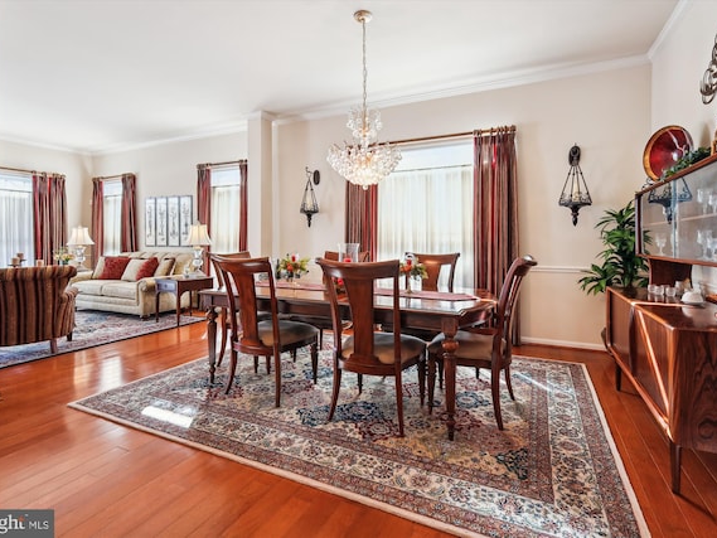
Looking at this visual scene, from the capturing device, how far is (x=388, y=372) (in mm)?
2269

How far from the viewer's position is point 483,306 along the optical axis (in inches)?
94.1

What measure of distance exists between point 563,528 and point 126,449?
2.10 metres

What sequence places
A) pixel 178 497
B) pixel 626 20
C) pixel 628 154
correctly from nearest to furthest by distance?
pixel 178 497
pixel 626 20
pixel 628 154

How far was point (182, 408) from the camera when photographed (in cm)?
262

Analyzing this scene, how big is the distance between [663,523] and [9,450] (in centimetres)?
306

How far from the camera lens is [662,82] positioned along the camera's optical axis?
11.4 feet

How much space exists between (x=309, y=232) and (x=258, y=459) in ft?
12.4

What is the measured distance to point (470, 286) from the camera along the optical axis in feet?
14.8

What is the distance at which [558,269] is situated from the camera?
13.5ft

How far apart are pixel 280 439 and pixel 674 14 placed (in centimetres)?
423

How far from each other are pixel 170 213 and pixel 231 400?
5164 millimetres

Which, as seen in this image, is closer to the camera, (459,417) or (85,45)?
(459,417)

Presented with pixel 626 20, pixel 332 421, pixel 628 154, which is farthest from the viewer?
pixel 628 154

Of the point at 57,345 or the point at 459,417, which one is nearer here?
the point at 459,417

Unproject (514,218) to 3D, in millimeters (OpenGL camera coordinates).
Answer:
(1655, 533, -4166)

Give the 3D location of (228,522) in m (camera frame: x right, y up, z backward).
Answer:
(-0.50, -0.99, -1.57)

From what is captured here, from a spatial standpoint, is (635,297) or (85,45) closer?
(635,297)

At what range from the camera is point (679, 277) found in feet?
8.70

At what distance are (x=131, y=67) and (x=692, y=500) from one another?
547cm

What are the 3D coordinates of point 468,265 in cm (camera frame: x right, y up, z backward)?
(126, 4, -455)

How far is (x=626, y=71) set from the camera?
379 cm

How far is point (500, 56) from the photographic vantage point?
12.5 ft
